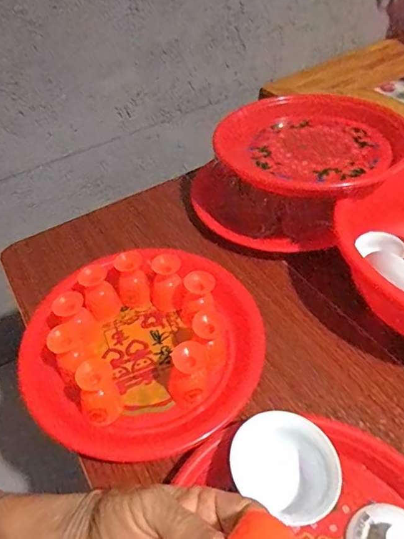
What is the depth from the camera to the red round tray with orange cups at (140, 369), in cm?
48.1
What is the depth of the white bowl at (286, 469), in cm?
36.8
